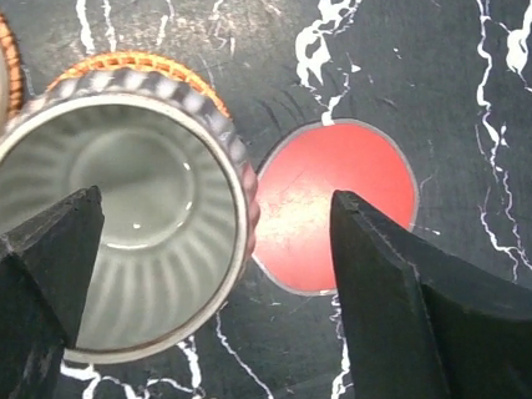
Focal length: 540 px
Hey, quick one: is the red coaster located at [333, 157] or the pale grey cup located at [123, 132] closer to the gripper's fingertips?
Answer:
the pale grey cup
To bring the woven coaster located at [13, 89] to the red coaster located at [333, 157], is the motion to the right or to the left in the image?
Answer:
right
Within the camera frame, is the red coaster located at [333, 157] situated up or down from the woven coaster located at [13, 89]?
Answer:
down
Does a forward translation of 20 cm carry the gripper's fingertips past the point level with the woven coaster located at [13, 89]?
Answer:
yes
